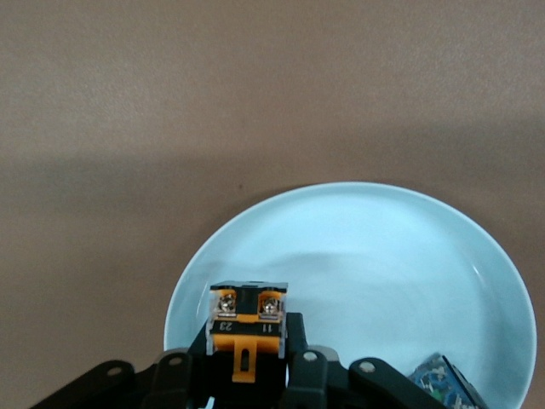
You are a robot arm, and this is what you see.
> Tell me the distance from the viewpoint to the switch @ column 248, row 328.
11.7 centimetres
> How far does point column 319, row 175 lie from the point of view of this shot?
16.5 centimetres
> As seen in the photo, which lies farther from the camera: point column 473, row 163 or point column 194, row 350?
point column 473, row 163
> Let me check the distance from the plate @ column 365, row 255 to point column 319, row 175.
4.8 centimetres
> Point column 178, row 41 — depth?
15.4 centimetres
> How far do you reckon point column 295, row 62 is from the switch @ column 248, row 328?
11.7 centimetres
